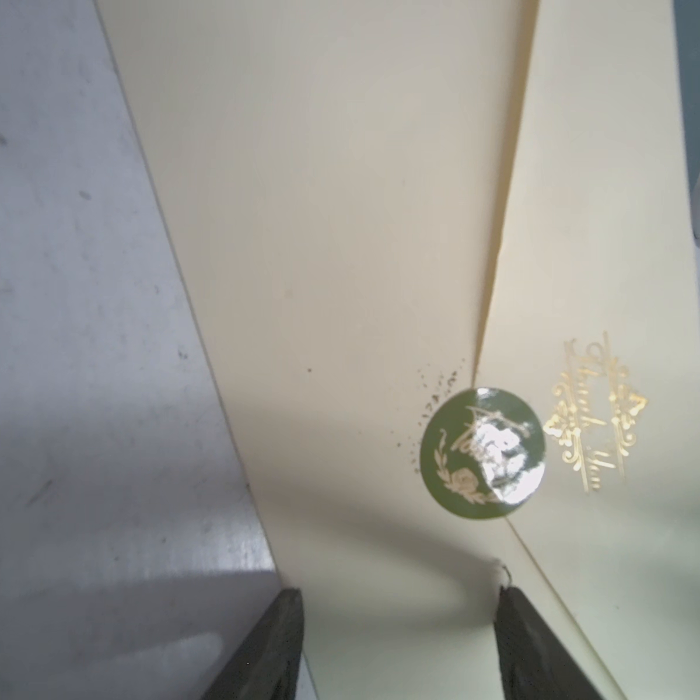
[request] How wide is the round green sticker, so I know how far to open the claw?
[reply] 29mm.
[request] what depth is the round green sticker at
[reply] 94mm.
[request] How far off is the cream envelope @ (329, 120) from whoever took this picture?
[reply] 82mm.
